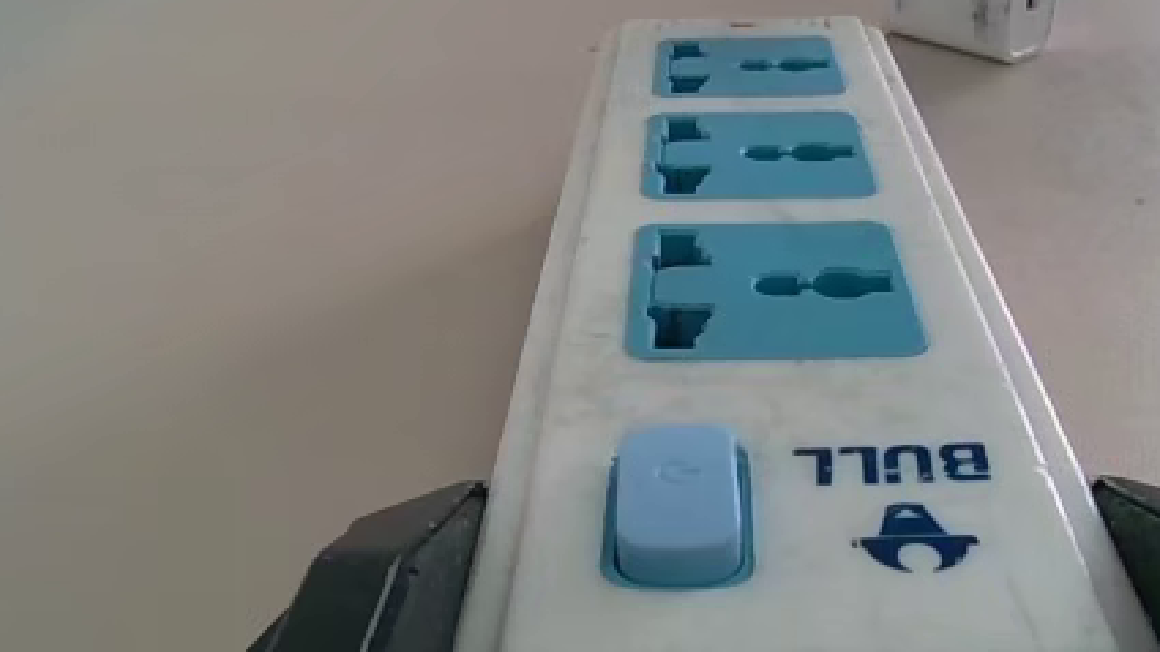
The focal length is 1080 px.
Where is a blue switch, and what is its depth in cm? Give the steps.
Pixel: (678, 519)
Edges: (607, 507), (749, 507)
Size in pixels = 749 - 607 = 142 px
Physical size ≈ 1.2 cm
Depth = focal length * physical size / size in pixels = 1080 * 1.2 / 142 = 9.1 cm
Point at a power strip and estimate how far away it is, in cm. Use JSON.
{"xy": [781, 462], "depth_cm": 10.0}
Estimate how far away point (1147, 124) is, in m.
0.234
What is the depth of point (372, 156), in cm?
24.2
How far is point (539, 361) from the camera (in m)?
0.120
